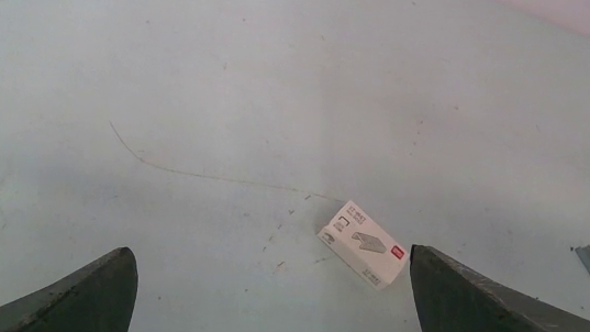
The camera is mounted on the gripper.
the small white box measured length: 54 millimeters
the small white box - width: 32 millimeters
estimated depth of the small white box: 300 millimeters
